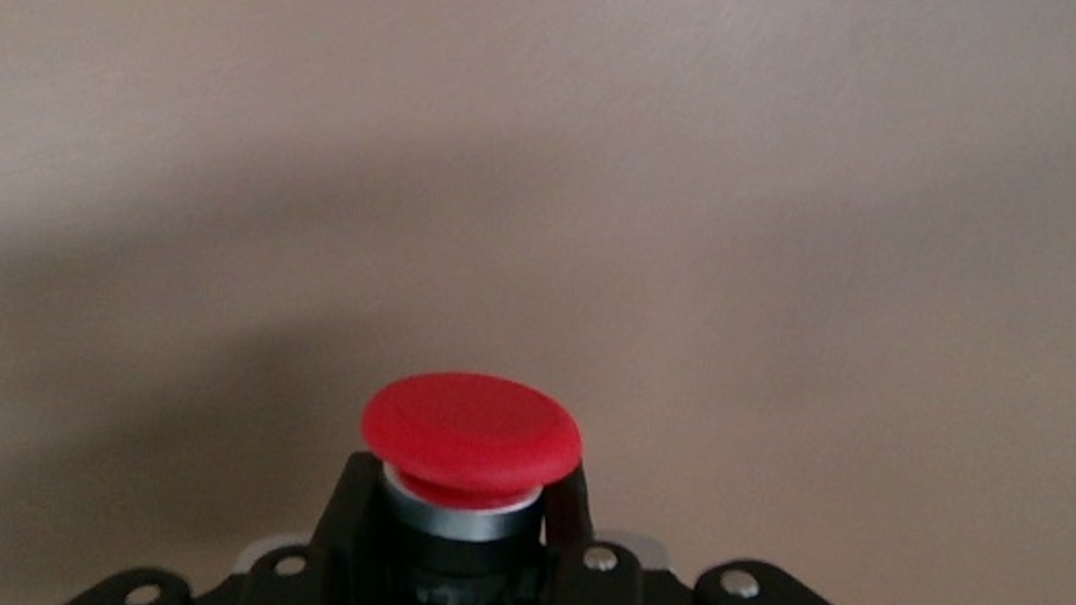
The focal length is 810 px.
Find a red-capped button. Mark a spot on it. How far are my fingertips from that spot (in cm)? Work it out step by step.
Where the fingertips would meet: pixel (463, 495), depth ≈ 16.4 cm
Red-capped button: pixel (473, 439), depth ≈ 13.3 cm
Forward = object depth - fingertip depth = 13.3 - 16.4 = -3.1 cm
Right of the fingertips ≈ 0.4 cm
Down from the fingertips ≈ -2.0 cm
Distance = √(forward² + right² + down²) = √((-3.1)² + 0.4² + (-2.0)²) = 3.7 cm
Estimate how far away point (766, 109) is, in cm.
29.9
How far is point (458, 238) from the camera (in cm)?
30.6
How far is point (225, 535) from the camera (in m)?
0.32
